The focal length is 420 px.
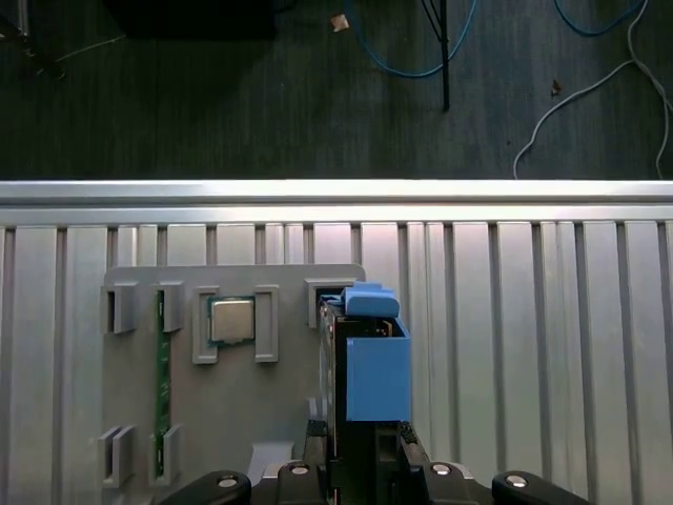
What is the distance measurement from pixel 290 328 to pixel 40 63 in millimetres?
1187

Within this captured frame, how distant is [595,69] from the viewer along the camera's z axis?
127.4cm

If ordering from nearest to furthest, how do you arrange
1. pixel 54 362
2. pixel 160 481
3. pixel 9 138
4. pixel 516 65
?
pixel 160 481 → pixel 54 362 → pixel 9 138 → pixel 516 65

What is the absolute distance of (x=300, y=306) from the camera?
13.10 inches

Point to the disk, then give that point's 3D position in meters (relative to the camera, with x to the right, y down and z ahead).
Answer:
(372,368), at (0.011, 0.033, 0.125)

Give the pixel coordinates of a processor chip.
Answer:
(230,319)

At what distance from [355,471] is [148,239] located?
0.270m

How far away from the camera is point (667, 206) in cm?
37.3

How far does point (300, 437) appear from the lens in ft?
1.072

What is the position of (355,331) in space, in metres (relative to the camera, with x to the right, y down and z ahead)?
(0.006, 0.024, 0.133)

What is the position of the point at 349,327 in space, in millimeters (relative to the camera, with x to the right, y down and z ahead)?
(4, 22, 133)

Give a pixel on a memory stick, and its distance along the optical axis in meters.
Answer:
[162,368], 0.304 meters

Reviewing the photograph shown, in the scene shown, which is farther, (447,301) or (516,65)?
(516,65)

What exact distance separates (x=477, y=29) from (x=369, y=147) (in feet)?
1.662

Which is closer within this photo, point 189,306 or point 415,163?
point 189,306

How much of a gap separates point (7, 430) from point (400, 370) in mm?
348

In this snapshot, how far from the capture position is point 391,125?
119.7 cm

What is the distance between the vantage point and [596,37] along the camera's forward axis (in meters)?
1.282

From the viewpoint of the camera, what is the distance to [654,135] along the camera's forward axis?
1276mm

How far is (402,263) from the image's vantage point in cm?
35.3
